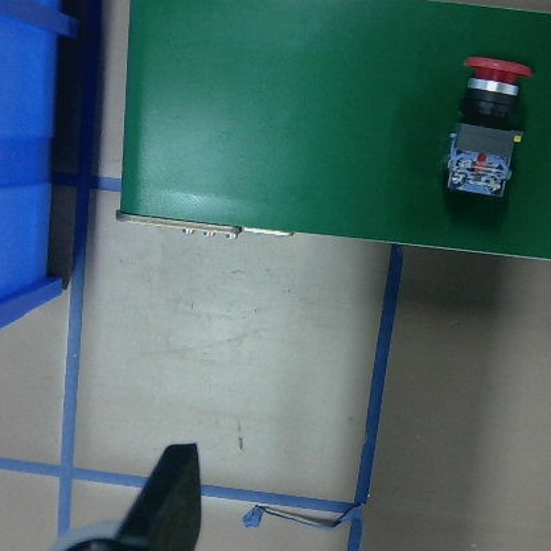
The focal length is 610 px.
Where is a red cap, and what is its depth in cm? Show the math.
Position in the image: (504, 72)
Edges: (465, 65), (530, 76)
Span in the image = √((530 - 465)² + (76 - 65)²) = 66 px
Real span ≈ 4.0 cm
Distance = focal length × real span / span in the image = 610 × 4.0 / 66 = 37.0 cm
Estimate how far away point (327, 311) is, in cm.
47.0
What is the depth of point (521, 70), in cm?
37.0
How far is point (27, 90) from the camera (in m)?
0.40
